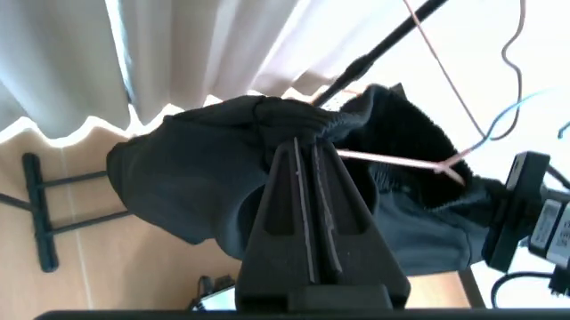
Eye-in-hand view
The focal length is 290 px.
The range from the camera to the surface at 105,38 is 66 centimeters.
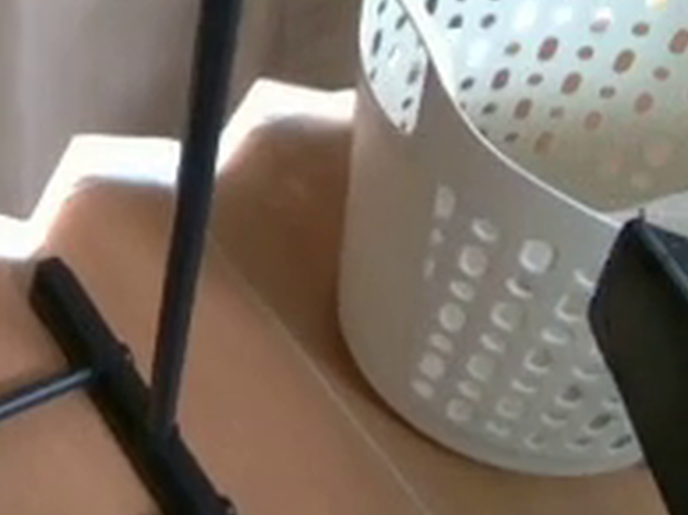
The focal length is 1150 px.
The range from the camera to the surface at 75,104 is 104 centimeters.
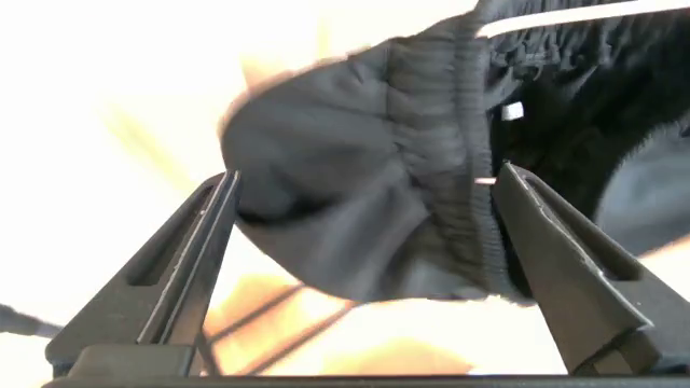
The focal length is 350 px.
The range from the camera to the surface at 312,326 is 120 centimeters.
